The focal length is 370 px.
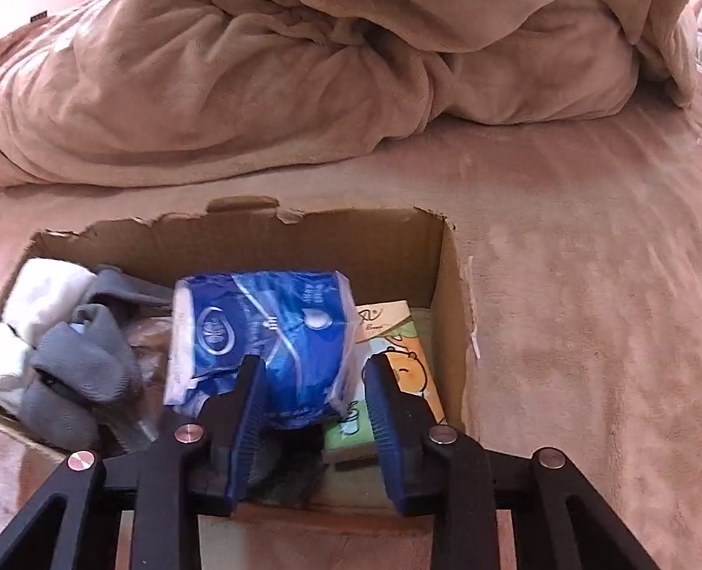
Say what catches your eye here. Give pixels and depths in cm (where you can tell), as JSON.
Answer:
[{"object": "open cardboard box", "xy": [452, 289], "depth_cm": 13.9}, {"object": "blue tissue pack", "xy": [261, 343], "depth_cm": 13.0}, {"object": "green-yellow packet", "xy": [398, 373]}, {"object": "big tan duvet", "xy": [351, 26], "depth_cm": 25.5}, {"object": "tan bed sheet", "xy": [620, 325], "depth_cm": 17.3}]

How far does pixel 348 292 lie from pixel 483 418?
91 mm

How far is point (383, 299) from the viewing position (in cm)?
19.0

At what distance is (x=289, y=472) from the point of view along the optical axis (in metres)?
0.138

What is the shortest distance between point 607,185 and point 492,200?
0.117 m

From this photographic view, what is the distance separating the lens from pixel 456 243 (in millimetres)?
138

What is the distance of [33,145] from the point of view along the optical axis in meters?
0.290

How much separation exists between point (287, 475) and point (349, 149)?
0.798 ft

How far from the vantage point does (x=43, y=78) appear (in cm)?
25.5

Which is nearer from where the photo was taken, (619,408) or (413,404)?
(413,404)

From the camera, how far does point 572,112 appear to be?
296 mm

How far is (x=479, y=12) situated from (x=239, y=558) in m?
0.342

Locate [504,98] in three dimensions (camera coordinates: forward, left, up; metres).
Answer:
(0.283, -0.143, 0.165)

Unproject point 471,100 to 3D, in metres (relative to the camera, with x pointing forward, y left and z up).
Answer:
(0.278, -0.107, 0.157)

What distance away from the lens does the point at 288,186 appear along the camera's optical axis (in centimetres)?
28.0

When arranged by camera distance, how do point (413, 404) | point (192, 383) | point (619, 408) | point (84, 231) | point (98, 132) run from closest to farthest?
1. point (413, 404)
2. point (192, 383)
3. point (619, 408)
4. point (84, 231)
5. point (98, 132)

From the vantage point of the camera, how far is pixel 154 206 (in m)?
0.285

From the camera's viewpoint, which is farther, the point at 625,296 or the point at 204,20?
the point at 204,20
